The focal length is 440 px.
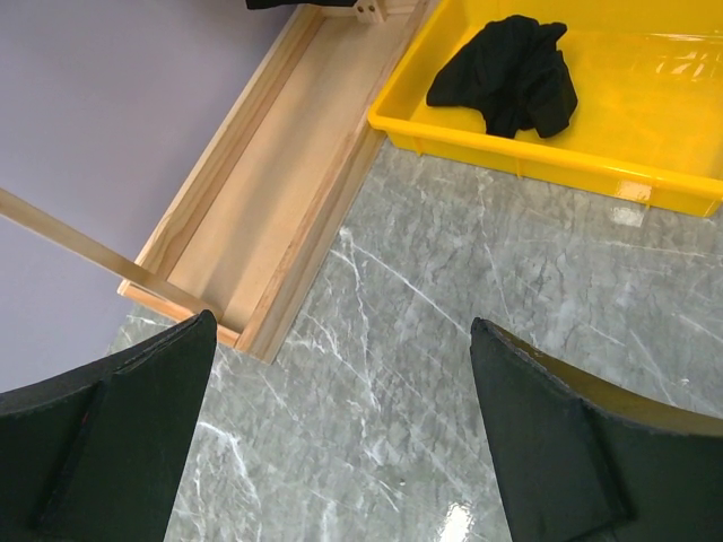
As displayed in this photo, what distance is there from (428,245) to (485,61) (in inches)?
8.24

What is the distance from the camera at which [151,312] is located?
601 millimetres

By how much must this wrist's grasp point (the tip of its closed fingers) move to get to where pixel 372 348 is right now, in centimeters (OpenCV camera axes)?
(1.9, 5.9, 30.9)

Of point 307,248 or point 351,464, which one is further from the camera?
point 307,248

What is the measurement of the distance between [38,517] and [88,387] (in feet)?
0.07

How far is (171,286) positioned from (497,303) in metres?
0.34

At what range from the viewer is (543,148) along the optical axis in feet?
1.35

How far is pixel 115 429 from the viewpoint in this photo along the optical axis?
0.09 meters

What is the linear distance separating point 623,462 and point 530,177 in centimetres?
45.4

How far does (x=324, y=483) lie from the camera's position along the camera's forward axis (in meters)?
0.41

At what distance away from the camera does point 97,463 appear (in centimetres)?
8.4

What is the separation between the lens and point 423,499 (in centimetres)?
37.9

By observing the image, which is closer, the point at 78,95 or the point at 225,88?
the point at 78,95

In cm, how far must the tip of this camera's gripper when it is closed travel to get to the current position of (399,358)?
30.4

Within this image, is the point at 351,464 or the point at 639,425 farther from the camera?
the point at 351,464

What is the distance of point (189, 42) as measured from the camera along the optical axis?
0.61 meters

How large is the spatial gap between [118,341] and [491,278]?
49.8 centimetres

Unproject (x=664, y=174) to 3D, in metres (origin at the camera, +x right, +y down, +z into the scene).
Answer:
(0.250, -0.081, 0.358)

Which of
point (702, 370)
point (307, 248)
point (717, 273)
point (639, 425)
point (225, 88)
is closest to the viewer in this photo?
point (639, 425)

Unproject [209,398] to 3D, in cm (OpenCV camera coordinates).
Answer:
(-17.3, 14.3, 50.6)

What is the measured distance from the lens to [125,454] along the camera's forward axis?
9.4 centimetres

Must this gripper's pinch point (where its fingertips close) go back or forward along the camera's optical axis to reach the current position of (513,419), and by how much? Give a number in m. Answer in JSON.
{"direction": "back", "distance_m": 0.042}

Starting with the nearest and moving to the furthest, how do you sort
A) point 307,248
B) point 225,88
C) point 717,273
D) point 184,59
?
point 717,273
point 307,248
point 184,59
point 225,88

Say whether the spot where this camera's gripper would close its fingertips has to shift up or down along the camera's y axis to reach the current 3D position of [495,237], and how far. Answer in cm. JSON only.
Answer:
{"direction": "up", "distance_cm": 5.5}

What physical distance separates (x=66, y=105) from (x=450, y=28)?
18.95 inches

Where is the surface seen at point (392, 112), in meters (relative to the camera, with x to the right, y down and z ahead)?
(0.040, -0.198, 0.541)

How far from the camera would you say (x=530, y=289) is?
1.387 feet
